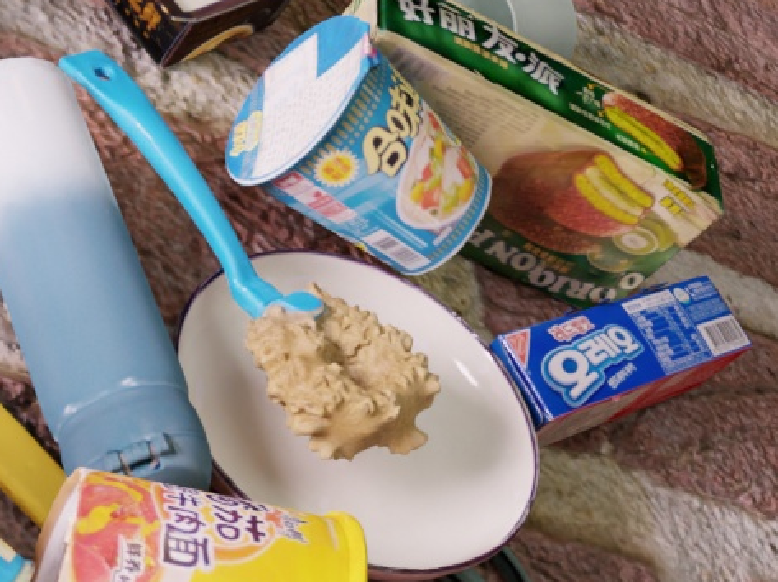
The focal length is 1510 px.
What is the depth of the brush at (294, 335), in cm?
70.1
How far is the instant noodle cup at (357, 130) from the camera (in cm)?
75.7
